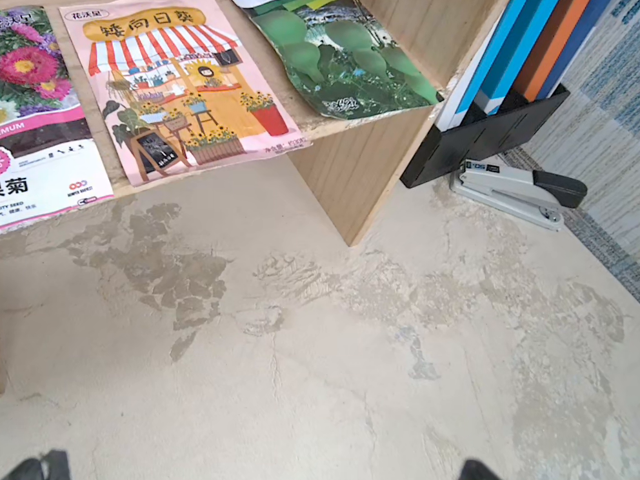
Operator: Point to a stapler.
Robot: [522, 192]
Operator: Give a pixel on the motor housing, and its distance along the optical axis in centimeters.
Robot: can't see any motor housing
